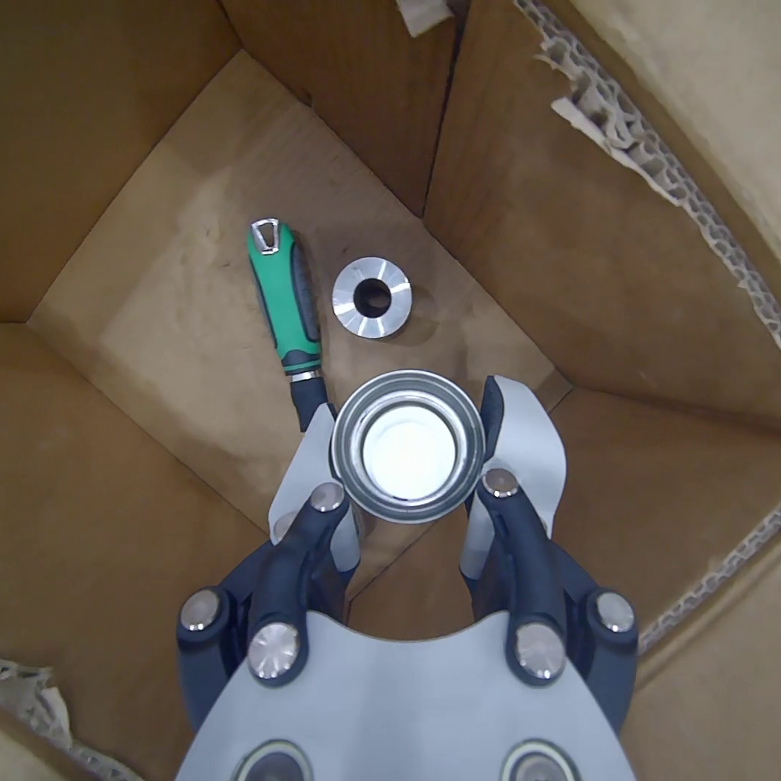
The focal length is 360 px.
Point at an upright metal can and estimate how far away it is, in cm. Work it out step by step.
Pixel: (407, 455)
Opposite edges: (330, 446), (484, 446)
Apparent size = 484 - 330 = 154 px
Physical size ~ 3.9 cm
Depth = focal length * physical size / apparent size = 360 * 3.9 / 154 = 9.1 cm
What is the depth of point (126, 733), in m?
0.119
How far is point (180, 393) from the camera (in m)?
0.229
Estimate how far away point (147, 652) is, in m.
0.146
